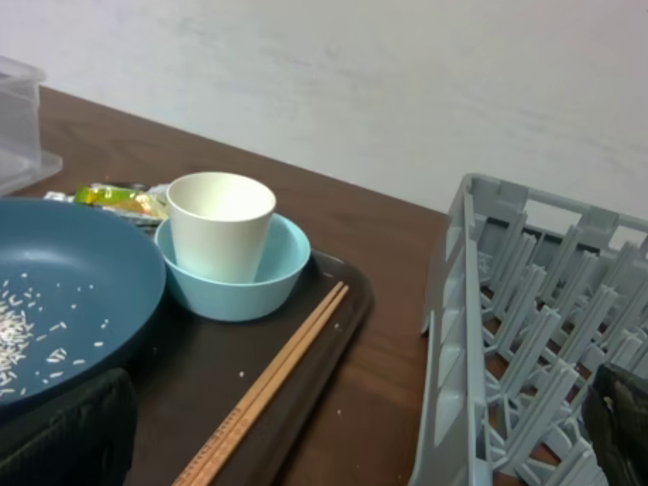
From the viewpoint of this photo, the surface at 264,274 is 396 millimeters away.
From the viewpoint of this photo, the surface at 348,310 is 392 millimeters away.
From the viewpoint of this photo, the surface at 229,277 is 338 millimeters away.
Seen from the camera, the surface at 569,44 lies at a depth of 486 millimeters.
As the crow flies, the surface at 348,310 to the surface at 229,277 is 109 millimeters.
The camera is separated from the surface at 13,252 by 353 millimeters.
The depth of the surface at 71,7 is 668 millimeters.
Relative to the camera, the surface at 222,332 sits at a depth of 343 millimeters.
